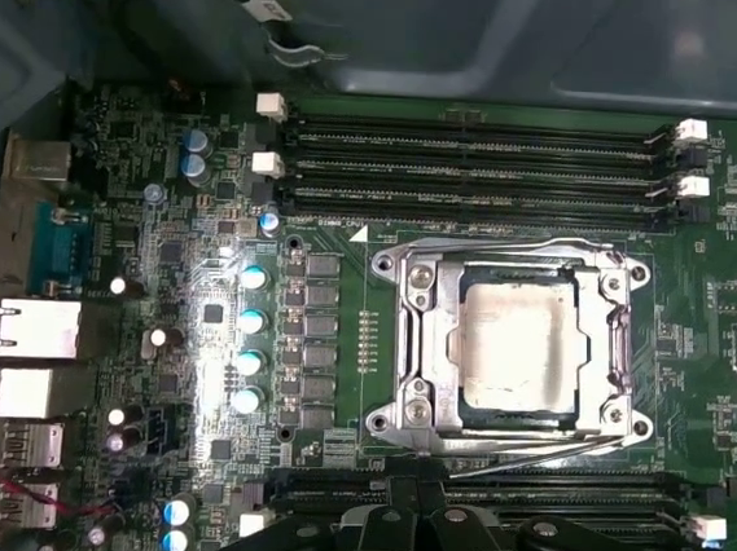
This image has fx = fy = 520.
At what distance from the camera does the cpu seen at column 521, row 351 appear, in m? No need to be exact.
0.18 metres
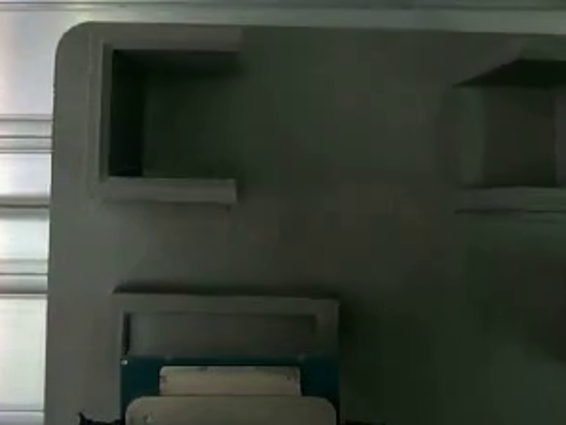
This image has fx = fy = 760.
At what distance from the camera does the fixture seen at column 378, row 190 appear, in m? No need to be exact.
0.20 metres
